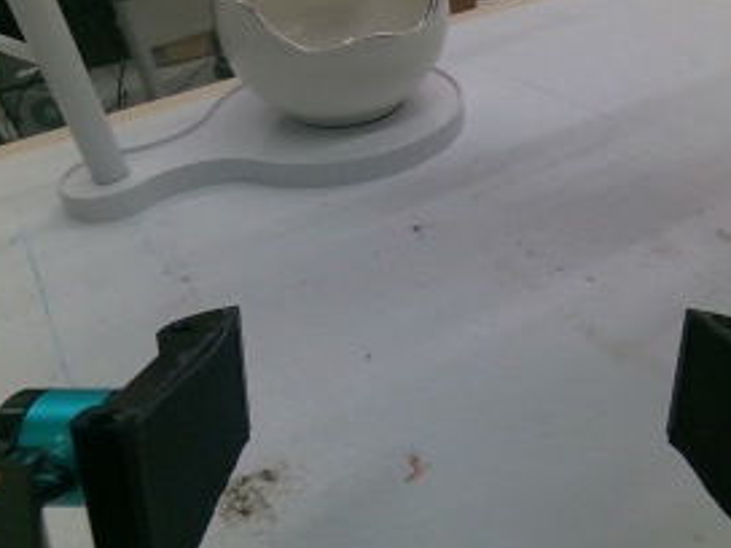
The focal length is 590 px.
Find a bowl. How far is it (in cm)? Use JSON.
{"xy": [329, 57], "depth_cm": 30.4}
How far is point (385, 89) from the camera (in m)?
0.33
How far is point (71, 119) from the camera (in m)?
0.31
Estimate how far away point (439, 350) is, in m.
0.23
